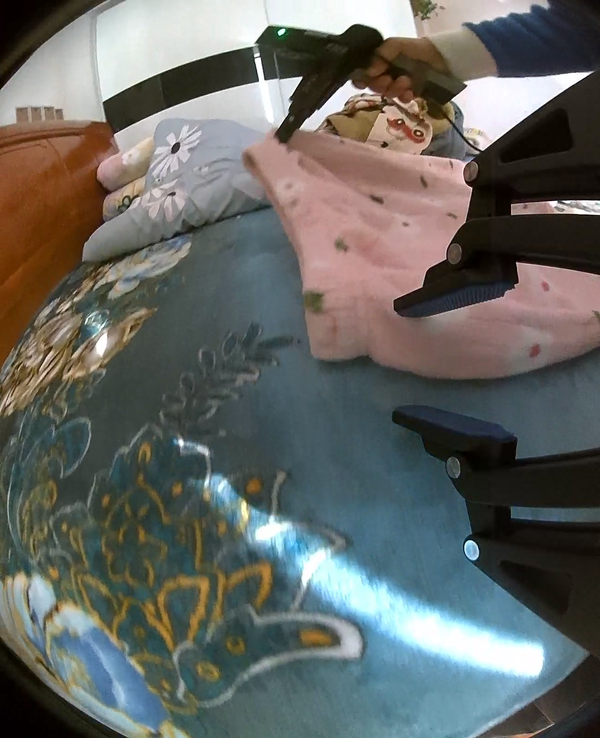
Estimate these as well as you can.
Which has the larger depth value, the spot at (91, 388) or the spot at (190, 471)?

The spot at (91, 388) is more distant.

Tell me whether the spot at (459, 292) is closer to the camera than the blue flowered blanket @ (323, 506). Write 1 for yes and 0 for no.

1

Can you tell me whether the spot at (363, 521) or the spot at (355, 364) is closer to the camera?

The spot at (363, 521), it seems.

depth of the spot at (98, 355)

Somewhere near 223mm.

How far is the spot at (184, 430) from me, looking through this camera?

Depth: 144mm.

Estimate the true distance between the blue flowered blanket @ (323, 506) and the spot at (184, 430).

My estimate is 90mm.

